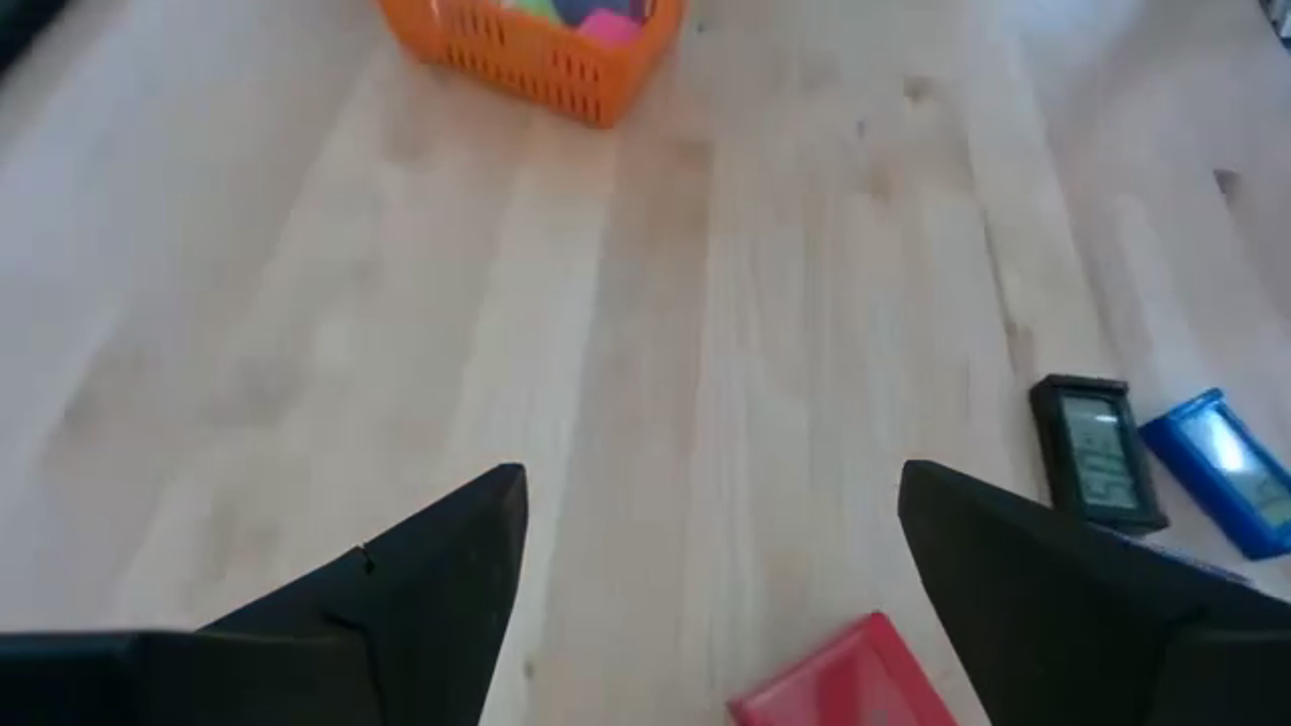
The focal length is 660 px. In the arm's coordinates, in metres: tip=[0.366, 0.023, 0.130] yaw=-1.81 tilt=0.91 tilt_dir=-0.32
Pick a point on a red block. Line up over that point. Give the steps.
Red block: pixel (858, 684)
Where the gripper would land: (644, 631)
Offset right in the image ≈ 0.062 m
Offset up in the image ≈ -0.019 m
Image right, in the arm's axes = (cos(yaw), sin(yaw)) = (cos(-1.81), sin(-1.81)) = (-0.237, -0.972)
Image up, in the arm's axes = (-sin(yaw), cos(yaw)) = (0.972, -0.237)
Move = offset right × image right + offset up × image up = 0.062 × (-0.237, -0.972) + (-0.019) × (0.972, -0.237) = (-0.033, -0.056) m
Goal = tip + move = (0.366, 0.023) + (-0.033, -0.056) = (0.333, -0.033) m
Length of the move = √((-0.033)² + (-0.056)²) = 0.065 m
Lined up to begin with (within 0.02 m)? 0.065 ≥ 0.02, so no
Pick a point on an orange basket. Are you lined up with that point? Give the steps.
Orange basket: pixel (509, 47)
Where the gripper would land: (644, 631)
Offset right in the image ≈ -0.070 m
Offset up in the image ≈ 0.255 m
Image right, in the arm's axes = (cos(yaw), sin(yaw)) = (cos(-1.81), sin(-1.81)) = (-0.237, -0.972)
Image up, in the arm's axes = (-sin(yaw), cos(yaw)) = (0.972, -0.237)
Move = offset right × image right + offset up × image up = -0.070 × (-0.237, -0.972) + 0.255 × (0.972, -0.237) = (0.264, 0.008) m
Goal = tip + move = (0.366, 0.023) + (0.264, 0.008) = (0.630, 0.031) m
Length of the move = √(0.264² + 0.008²) = 0.264 m
Lined up (within 0.02 m)? 0.264 ≥ 0.02, so no
